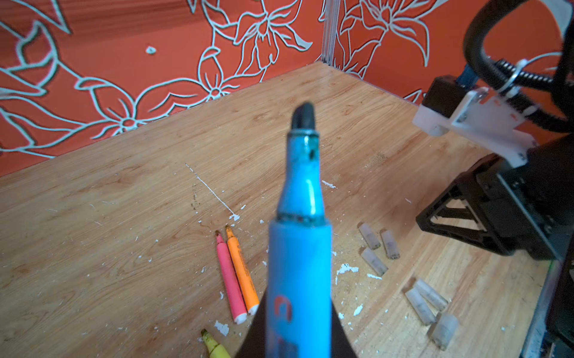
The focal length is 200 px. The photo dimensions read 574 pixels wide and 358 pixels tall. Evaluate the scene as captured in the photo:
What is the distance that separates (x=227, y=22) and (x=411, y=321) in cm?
68.5

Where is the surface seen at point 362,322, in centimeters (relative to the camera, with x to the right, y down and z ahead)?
(8.5, 16.9, 24.1)

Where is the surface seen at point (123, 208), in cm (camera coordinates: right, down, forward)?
(-28.8, 5.9, 34.5)

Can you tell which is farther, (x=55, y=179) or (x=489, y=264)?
(x=55, y=179)

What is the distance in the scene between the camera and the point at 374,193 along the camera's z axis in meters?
0.363

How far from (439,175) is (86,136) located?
773mm

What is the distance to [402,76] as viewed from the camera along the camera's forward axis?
0.629 meters

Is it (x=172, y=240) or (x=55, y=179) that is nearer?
(x=172, y=240)

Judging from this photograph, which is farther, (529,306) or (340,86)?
(340,86)

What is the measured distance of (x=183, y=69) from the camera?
52.1 centimetres

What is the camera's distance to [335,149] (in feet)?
1.438

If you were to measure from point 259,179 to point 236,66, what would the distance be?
1.288ft

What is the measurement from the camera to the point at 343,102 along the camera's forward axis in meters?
0.561

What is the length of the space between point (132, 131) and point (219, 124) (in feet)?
0.679

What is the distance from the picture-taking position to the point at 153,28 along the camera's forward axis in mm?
444

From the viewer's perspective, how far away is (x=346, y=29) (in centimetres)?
70.3

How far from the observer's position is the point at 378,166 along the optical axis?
406 mm
